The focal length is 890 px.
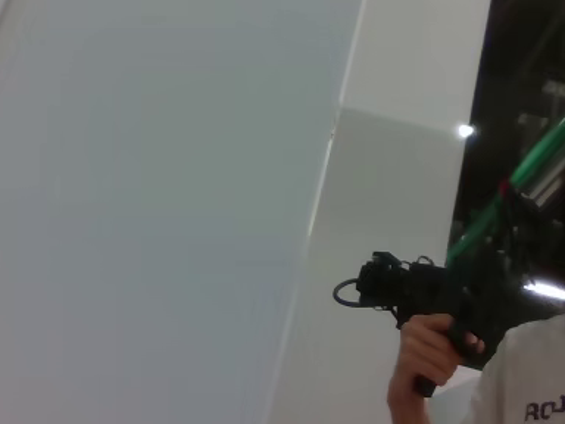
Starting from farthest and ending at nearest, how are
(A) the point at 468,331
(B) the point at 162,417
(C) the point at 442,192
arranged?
(C) the point at 442,192 → (A) the point at 468,331 → (B) the point at 162,417

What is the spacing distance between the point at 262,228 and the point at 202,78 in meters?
0.18

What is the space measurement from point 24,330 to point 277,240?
253 mm

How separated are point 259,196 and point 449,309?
0.865 feet

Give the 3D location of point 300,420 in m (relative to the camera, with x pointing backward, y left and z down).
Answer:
(-1.695, -0.033, 0.386)

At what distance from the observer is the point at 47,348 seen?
81.1cm

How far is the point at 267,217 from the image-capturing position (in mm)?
886

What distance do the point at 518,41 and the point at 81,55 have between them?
137.40 inches

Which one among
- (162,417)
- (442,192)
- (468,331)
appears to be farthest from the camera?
(442,192)

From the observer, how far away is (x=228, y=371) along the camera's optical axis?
0.83m

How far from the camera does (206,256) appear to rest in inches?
33.98

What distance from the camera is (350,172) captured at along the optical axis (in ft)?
6.17

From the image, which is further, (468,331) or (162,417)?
(468,331)

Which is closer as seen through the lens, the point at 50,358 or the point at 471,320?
the point at 50,358

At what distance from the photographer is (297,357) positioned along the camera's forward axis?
68.37 inches

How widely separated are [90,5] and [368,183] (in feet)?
3.36

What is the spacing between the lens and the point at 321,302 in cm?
178.2

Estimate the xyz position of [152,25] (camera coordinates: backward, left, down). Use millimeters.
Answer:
(-946, 139, -200)

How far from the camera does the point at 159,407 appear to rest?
2.651 feet

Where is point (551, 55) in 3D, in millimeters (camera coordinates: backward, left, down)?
(-4124, -1206, -711)

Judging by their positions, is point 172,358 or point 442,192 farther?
point 442,192

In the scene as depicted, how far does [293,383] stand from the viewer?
1717 mm

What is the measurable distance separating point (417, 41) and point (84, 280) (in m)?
1.32
